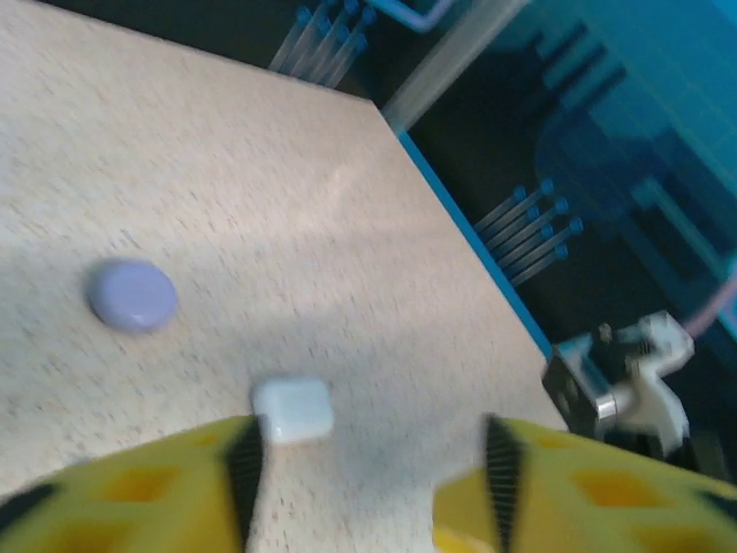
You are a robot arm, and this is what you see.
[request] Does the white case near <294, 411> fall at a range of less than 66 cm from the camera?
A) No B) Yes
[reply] B
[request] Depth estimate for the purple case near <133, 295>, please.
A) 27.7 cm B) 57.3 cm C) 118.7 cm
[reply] A
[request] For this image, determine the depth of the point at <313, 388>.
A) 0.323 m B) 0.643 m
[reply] A
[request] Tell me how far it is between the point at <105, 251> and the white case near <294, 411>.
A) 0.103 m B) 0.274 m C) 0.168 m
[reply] C
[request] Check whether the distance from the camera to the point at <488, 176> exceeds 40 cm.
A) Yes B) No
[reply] A
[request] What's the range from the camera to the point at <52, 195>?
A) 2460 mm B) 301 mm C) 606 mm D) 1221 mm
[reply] B
